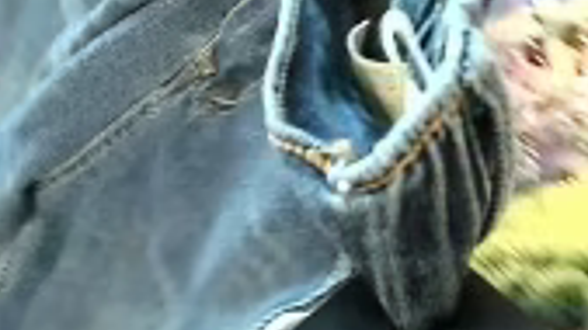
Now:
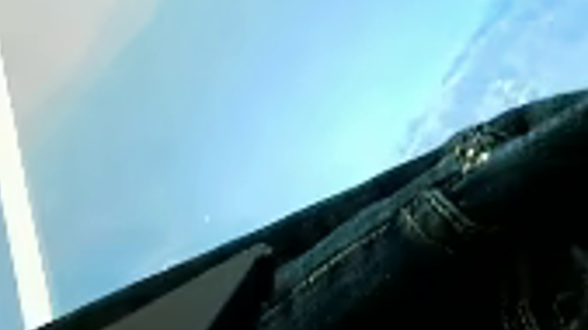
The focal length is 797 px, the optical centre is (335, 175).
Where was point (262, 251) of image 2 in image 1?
on the gripper
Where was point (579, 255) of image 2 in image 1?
on the gripper
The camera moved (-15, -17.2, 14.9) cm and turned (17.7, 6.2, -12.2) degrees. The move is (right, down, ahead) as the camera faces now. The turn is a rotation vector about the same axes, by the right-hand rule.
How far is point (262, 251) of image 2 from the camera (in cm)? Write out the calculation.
In image 1: it moves with the camera, so can't triangulate
Depth by eye ≈ 15.5 cm
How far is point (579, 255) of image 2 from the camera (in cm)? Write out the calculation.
In image 1: it moves with the camera, so can't triangulate
Depth by eye ≈ 15.2 cm
